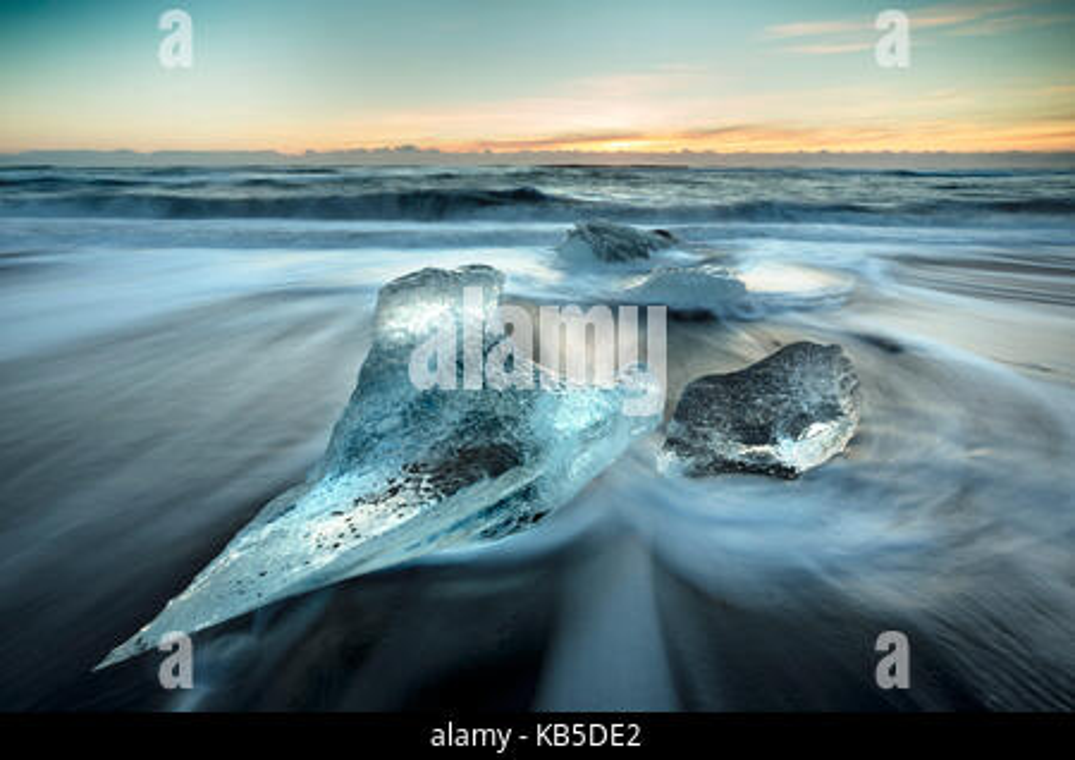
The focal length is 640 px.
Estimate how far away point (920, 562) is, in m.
1.131
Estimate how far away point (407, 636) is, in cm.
99.1
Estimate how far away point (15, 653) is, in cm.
97.5
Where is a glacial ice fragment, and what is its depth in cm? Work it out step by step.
Pixel: (414, 462)
Edges: (103, 663), (643, 376)
Apparent size = √((643 − 103)² + (663 − 376)²) = 612 px
True size ≈ 105.0 cm
Depth = focal length × true size / apparent size = 640 × 105.0 / 612 = 109.8 cm
